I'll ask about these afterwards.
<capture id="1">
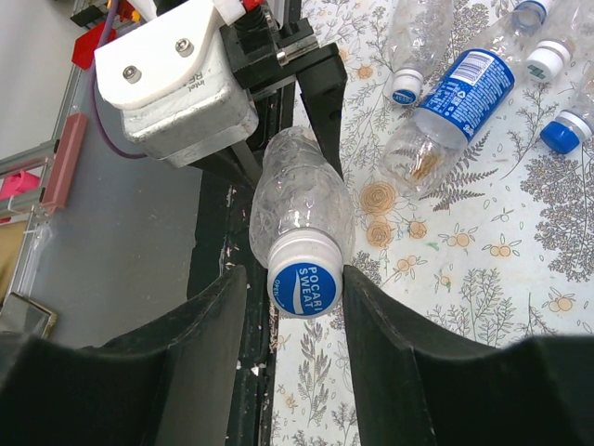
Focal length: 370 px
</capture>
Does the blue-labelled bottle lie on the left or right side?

right

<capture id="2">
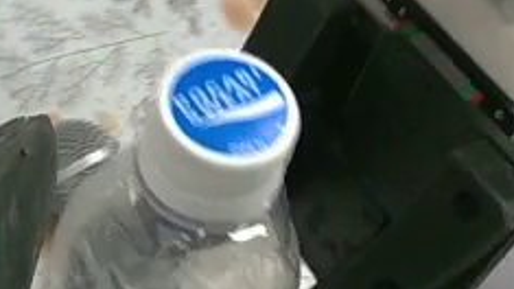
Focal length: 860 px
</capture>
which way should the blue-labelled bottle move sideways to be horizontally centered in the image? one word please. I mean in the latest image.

right

